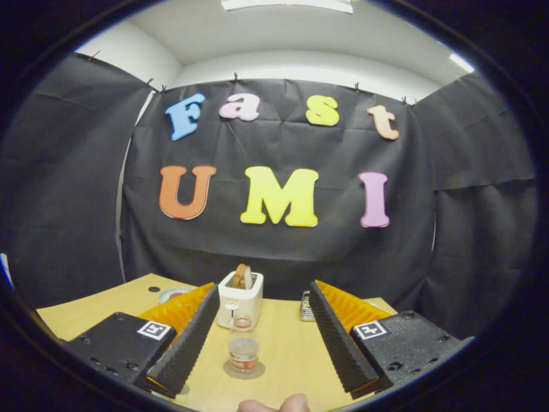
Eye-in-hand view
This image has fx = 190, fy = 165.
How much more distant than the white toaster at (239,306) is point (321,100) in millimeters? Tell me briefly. My estimate is 529 millimeters.
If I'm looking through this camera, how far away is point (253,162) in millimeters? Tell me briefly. About 902 millimeters.
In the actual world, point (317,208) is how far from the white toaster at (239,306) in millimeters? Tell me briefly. That's roughly 573 millimeters.
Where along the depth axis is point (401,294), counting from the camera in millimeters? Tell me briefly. Its depth is about 711 millimeters.
